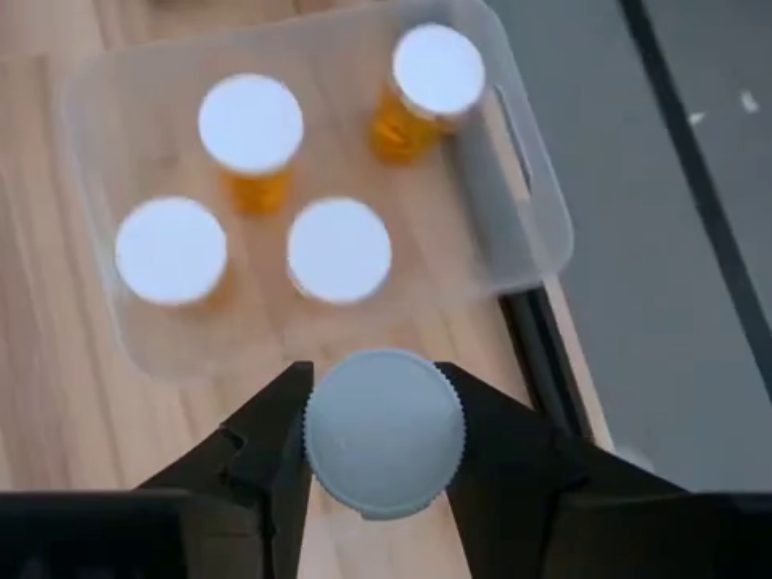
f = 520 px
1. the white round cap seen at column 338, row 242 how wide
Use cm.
4.4
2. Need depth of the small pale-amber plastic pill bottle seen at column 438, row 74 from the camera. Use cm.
24.1
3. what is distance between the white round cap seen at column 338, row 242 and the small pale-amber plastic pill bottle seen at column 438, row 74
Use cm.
9.4
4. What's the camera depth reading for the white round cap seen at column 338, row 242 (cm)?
22.2
